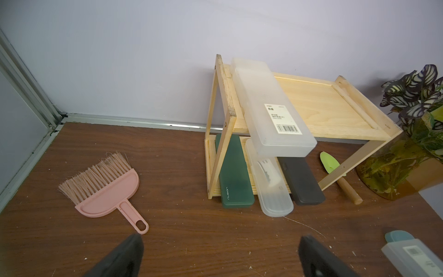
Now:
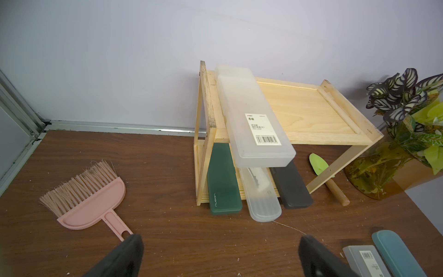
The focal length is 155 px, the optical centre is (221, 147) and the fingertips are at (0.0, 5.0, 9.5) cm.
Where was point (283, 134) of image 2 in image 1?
[303, 124]
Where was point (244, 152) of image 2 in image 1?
[266, 140]
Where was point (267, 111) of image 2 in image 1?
[285, 103]
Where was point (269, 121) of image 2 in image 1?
[288, 112]
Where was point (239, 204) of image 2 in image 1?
[251, 198]
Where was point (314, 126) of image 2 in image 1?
[331, 120]
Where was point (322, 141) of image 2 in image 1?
[339, 134]
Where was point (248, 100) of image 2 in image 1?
[267, 92]
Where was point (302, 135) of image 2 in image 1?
[319, 128]
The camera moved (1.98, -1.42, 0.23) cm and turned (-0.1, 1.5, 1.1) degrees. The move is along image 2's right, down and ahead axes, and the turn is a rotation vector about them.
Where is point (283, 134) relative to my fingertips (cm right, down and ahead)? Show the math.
Match in image 1: (303, 124)
Lens distortion: small
With the camera's turn undone = (303, 124) rotated by (0.1, -1.5, -1.1) degrees = (297, 123)
Parallax in x = 297 - 283 = 14 px
Pixels from centre = 297 - 221 = 76 px
Depth = (focal length * move right - pixels from centre * move ahead) / parallax = (155 * 1.98 - 76 * 0.23) / 14 = (306.9 - 17.48) / 14 = 289.42 / 14 = 20.7 cm
Right of the camera ≈ 8.2 cm
Down from the camera ≈ -1.6 cm
Offset = (right, down, depth) - fingertips = (8.2, -1.6, 20.7) - (0.0, 5.0, 9.5) = (8.2, -6.6, 11.2) cm
Between the fingers? no
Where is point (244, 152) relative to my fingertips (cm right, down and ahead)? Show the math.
Match in image 1: (266, 140)
Lens distortion: small
With the camera's turn undone = (266, 140) rotated by (0.1, -1.5, -1.1) degrees = (261, 139)
Parallax in x = 261 - 244 = 17 px
Pixels from centre = 261 - 221 = 40 px
Depth = (focal length * move right - pixels from centre * move ahead) / parallax = (155 * 1.98 - 40 * 0.23) / 17 = (306.9 - 9.2) / 17 = 297.7 / 17 = 17.5 cm
Right of the camera = (x - centre x) * depth / focal length = (244 - 221) * 17.5 / 155 = 2.6 cm
Down from the camera = (y - centre y) * depth / focal length = (152 - 147) * 17.5 / 155 = 0.6 cm
Offset = (right, down, depth) - fingertips = (2.6, 0.6, 17.5) - (0.0, 5.0, 9.5) = (2.6, -4.4, 8.0) cm
Between the fingers? no
